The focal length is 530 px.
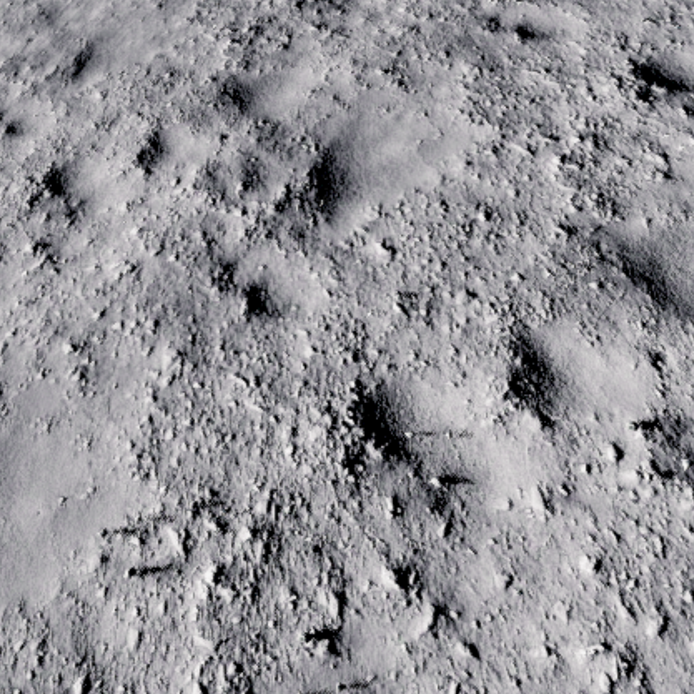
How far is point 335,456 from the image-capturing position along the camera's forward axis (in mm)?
3559

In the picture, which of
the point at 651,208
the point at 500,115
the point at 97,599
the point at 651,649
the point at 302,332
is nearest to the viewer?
the point at 651,649

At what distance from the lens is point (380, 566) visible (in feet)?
10.7

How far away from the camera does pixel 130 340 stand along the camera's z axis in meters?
4.05

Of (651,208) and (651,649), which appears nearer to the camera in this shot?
(651,649)

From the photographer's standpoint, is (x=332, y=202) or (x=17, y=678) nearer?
(x=17, y=678)

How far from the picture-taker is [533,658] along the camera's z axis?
3.05 metres

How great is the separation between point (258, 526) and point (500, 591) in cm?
139

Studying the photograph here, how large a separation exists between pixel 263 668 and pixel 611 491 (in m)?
2.17

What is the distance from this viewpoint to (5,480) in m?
3.59

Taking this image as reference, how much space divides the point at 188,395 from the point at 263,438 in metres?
0.66

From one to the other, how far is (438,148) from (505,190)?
74cm

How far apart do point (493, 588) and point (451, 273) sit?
2076mm

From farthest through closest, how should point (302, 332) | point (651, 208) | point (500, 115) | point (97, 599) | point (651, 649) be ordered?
point (500, 115)
point (651, 208)
point (302, 332)
point (97, 599)
point (651, 649)

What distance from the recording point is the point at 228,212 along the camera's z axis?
4.61 meters

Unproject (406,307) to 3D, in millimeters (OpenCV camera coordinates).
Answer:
(420, -320, 4026)

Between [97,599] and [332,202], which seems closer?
[97,599]

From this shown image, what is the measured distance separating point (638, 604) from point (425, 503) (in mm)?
1122

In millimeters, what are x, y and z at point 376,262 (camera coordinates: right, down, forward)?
(216, -693, 4230)

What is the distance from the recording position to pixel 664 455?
3.46 metres

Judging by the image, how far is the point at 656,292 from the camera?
3939 mm

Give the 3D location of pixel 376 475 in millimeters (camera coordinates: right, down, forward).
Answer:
(159, 772, 3492)

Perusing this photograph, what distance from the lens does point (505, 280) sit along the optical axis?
13.4 ft
